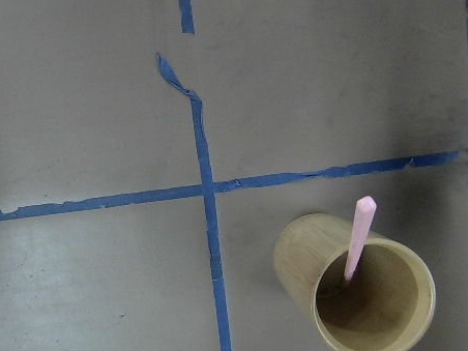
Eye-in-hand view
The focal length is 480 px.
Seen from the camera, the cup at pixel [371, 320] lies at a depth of 35.8 cm.
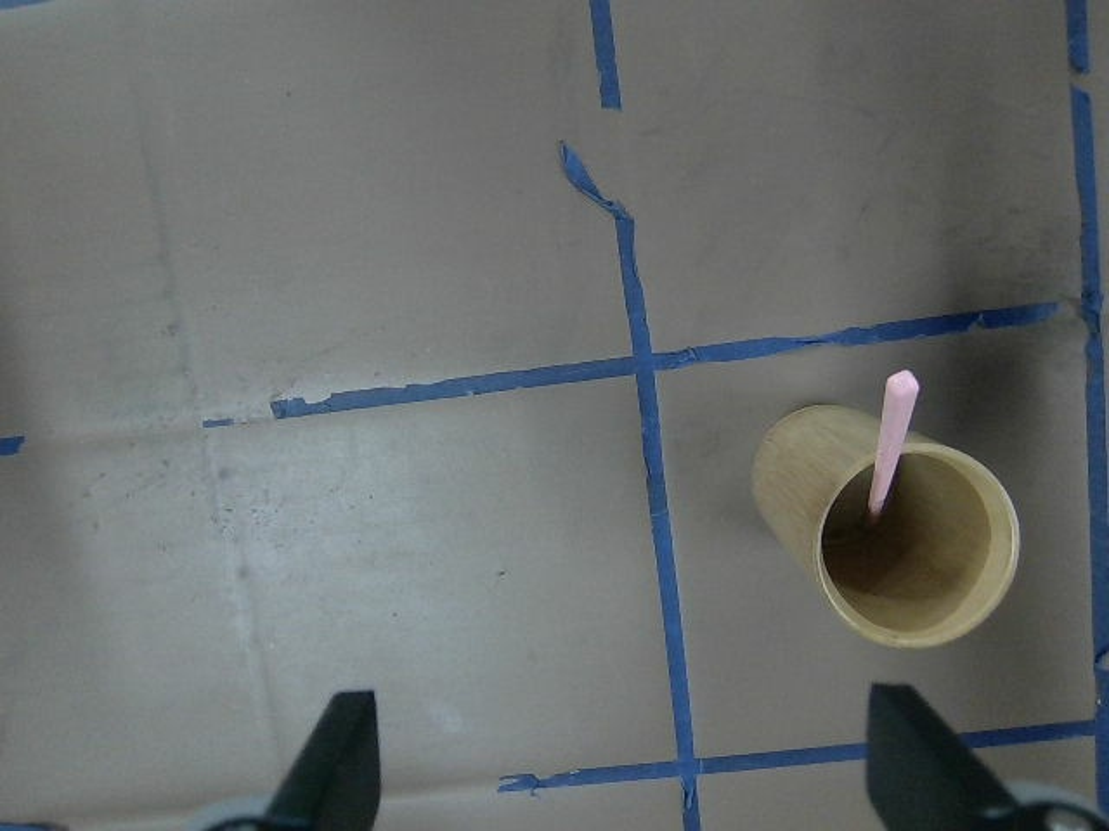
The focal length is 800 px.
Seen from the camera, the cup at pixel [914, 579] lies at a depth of 36.3 cm.
